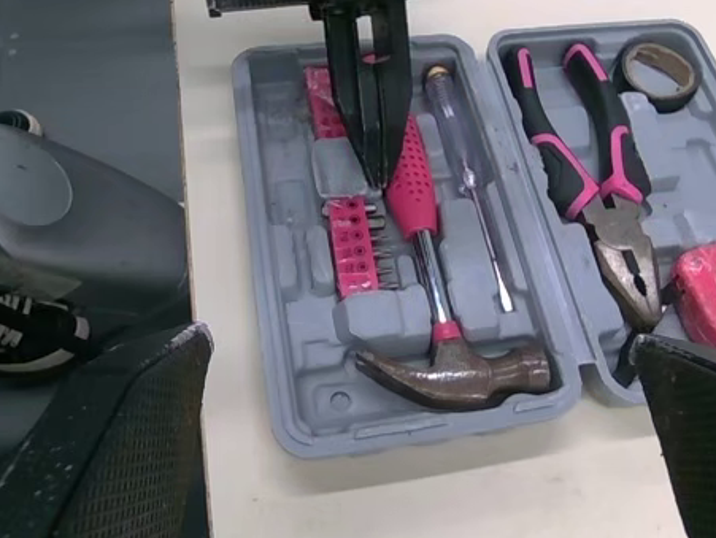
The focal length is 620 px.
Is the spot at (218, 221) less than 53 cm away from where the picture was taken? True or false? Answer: True.
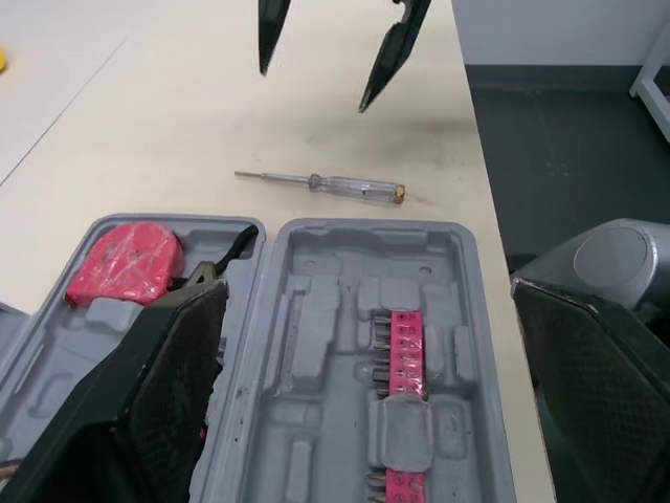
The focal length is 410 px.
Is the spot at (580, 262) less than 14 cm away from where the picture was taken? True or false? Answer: False.
